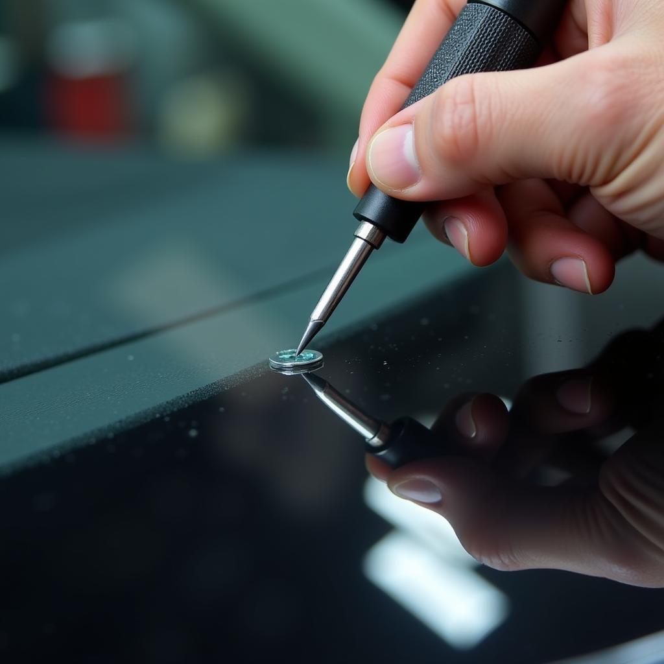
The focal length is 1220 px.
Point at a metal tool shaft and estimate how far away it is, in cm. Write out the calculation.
Position in the image: (342, 279)
Endpoints: (297, 353), (375, 225)
Size in pixels = √((375 - 297)² + (353 - 225)²) = 150 px
Actual size ≈ 3.3 cm
Depth = focal length · actual size / size in pixels = 1220 · 3.3 / 150 = 26.8 cm
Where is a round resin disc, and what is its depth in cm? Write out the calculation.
Position in the image: (296, 361)
Endpoints: (269, 361), (322, 360)
Size in pixels = √((322 - 269)² + (361 - 360)²) = 53 px
Actual size ≈ 1.2 cm
Depth = focal length · actual size / size in pixels = 1220 · 1.2 / 53 = 27.6 cm
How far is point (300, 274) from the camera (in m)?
0.345
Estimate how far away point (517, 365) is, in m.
0.265
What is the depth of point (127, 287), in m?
0.340
